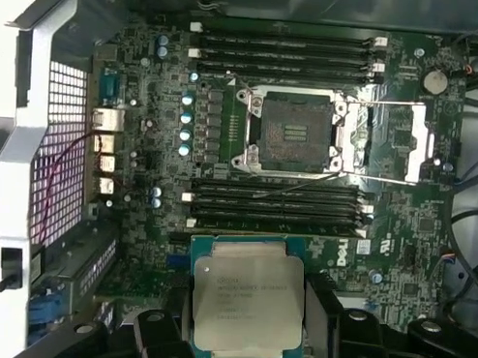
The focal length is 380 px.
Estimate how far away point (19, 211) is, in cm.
17.2
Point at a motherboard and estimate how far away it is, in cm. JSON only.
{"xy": [315, 133], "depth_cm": 32.3}
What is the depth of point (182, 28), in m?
0.319
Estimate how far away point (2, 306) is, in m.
0.175
